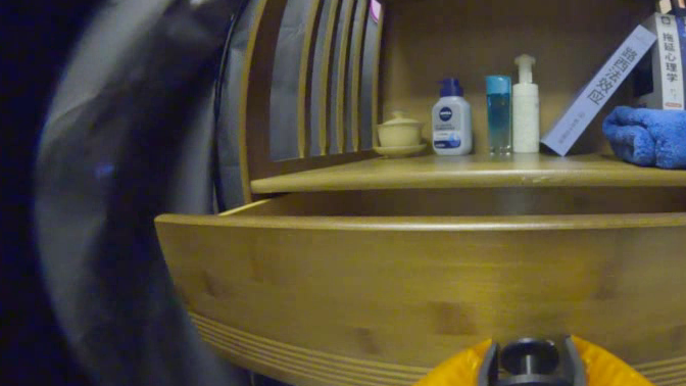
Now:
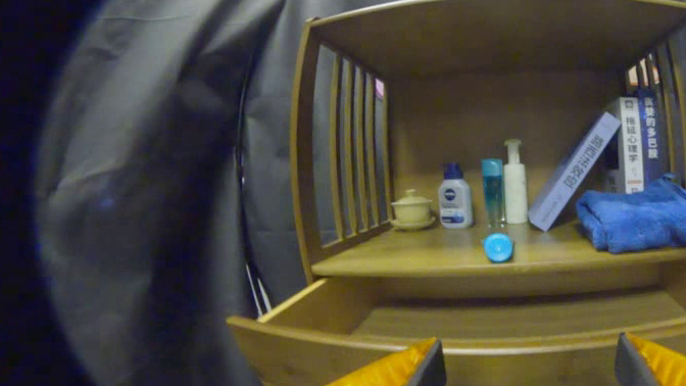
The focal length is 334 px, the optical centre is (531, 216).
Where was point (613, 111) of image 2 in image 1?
[647, 26]
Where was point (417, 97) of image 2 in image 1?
[418, 20]
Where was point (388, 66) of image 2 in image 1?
out of view
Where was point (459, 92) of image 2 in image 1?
[466, 11]
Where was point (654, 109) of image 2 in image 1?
out of view
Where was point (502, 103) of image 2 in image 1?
[515, 23]
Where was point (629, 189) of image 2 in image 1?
[666, 113]
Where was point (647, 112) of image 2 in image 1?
out of view
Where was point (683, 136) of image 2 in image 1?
out of view
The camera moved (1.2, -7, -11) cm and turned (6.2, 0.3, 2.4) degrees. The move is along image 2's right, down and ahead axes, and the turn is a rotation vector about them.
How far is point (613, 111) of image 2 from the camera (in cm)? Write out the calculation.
In image 1: (647, 26)
Lens distortion: too large to triangulate
Estimated depth ≈ 54.3 cm
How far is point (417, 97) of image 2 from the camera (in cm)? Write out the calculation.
In image 1: (418, 20)
Lens distortion: too large to triangulate
Estimated depth ≈ 64.5 cm
